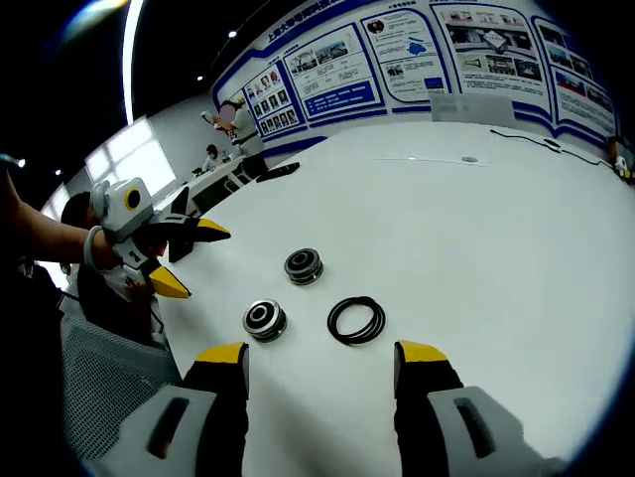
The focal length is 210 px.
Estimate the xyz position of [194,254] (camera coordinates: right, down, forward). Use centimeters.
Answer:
(-27.2, 1.7, 39.6)

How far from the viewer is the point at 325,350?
15.9 centimetres

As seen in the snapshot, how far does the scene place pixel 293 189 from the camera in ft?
1.623

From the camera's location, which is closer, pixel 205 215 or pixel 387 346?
pixel 387 346

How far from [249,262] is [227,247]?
0.312 feet

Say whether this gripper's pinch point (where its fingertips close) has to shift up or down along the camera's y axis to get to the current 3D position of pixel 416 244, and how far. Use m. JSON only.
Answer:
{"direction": "up", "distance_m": 0.064}

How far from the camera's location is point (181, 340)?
0.211 meters

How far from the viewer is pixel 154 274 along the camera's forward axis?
0.164 m

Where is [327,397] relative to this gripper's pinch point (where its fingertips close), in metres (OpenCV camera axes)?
(0.001, 0.048, 0.000)

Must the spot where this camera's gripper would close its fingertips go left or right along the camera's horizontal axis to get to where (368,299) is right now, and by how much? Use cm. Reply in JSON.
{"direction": "right", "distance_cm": 3.7}

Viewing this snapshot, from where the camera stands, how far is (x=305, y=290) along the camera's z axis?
0.727ft

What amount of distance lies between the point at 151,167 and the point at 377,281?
14.873ft

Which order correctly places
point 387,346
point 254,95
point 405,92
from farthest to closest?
point 254,95
point 405,92
point 387,346

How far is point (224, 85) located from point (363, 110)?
2868mm

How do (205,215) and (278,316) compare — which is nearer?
(278,316)

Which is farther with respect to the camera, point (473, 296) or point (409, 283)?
point (409, 283)

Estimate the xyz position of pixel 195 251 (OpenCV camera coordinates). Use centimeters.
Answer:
(-27.6, 1.1, 40.6)

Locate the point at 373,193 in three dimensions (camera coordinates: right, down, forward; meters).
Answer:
(0.090, -0.092, 0.348)

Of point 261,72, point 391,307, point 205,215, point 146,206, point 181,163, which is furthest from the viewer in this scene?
point 181,163

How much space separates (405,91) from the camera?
1526mm

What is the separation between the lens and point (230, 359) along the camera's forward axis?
81 millimetres

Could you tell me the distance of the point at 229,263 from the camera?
1.037ft

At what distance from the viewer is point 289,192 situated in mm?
485

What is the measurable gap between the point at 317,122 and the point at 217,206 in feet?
7.695

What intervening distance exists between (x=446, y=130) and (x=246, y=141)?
1947 millimetres

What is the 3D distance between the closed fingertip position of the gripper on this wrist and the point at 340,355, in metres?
0.038

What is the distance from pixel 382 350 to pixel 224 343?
0.160 meters
